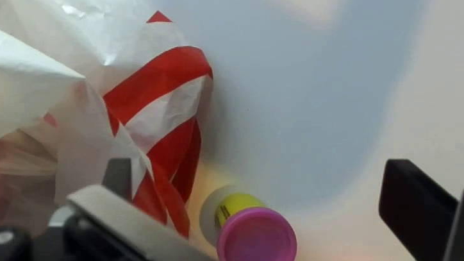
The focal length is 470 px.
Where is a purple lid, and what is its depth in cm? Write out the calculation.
Position in the image: (257, 236)
Endpoints: (218, 242), (296, 242)
Size in the image = 296 - 218 = 78 px
True size ~ 4.7 cm
Distance = focal length * true size / size in the image = 470 * 4.7 / 78 = 28.3 cm
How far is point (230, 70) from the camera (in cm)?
33.8
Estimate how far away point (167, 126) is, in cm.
28.3
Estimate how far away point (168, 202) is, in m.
0.267
